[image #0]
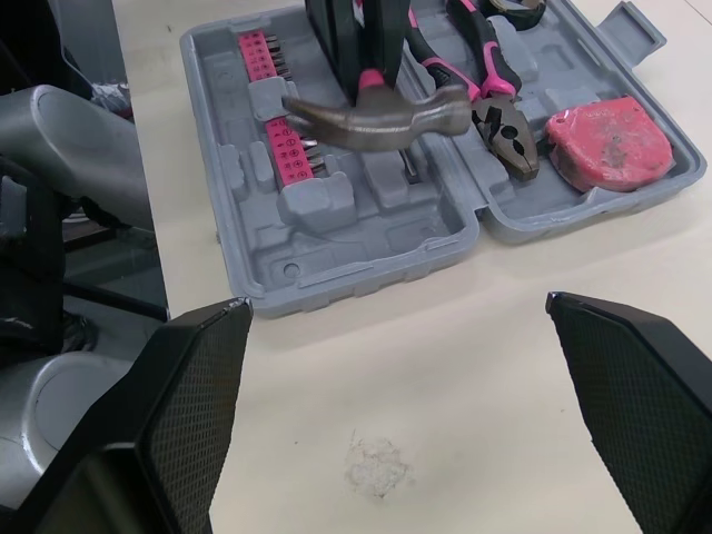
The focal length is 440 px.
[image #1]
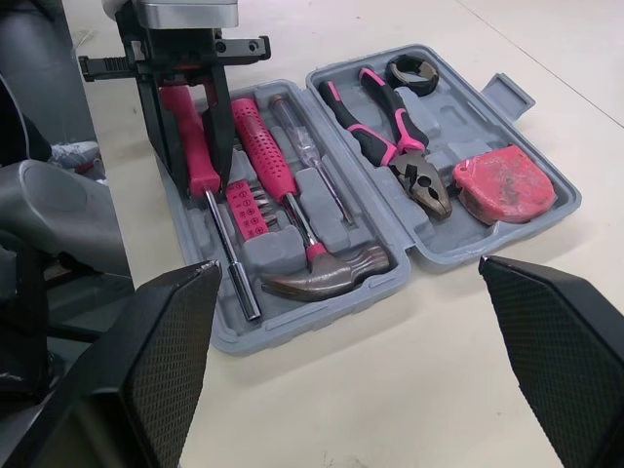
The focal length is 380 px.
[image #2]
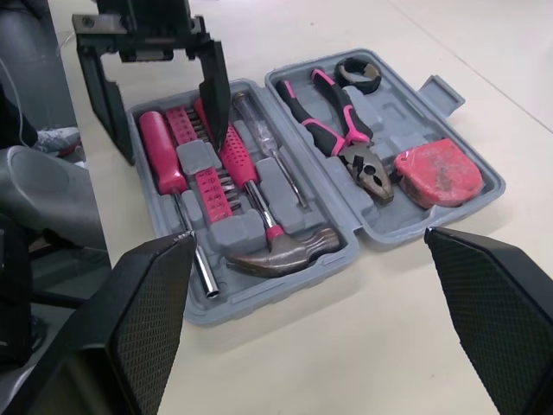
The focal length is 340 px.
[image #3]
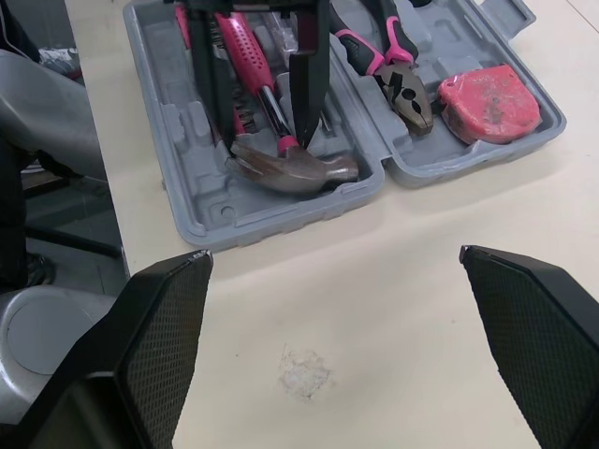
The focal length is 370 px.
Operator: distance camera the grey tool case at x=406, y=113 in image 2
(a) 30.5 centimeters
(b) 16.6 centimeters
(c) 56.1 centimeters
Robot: a
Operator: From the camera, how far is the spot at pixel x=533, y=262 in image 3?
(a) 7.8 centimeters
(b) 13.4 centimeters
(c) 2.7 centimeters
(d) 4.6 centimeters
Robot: a
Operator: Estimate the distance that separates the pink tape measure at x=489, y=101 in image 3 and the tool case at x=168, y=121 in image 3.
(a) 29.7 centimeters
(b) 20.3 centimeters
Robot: b
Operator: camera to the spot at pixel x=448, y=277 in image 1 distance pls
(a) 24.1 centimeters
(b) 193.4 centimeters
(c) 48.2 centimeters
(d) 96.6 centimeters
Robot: a
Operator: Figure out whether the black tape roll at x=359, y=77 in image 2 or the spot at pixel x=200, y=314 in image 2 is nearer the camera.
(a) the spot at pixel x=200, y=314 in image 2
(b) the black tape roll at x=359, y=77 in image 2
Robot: a
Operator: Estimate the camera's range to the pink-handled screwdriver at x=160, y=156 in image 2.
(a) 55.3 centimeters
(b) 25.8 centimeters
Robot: b
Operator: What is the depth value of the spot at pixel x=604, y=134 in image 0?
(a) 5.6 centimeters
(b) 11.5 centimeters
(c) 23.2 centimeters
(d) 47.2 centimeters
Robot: c
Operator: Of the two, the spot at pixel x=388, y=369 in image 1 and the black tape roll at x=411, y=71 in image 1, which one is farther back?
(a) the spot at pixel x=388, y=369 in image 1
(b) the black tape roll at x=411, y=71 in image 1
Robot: b
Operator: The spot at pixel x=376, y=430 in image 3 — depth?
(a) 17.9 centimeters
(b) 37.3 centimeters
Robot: a
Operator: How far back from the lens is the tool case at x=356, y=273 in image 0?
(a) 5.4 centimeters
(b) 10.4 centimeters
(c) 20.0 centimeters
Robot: c
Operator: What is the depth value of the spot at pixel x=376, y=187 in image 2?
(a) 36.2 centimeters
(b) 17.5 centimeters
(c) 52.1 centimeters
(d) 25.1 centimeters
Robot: d
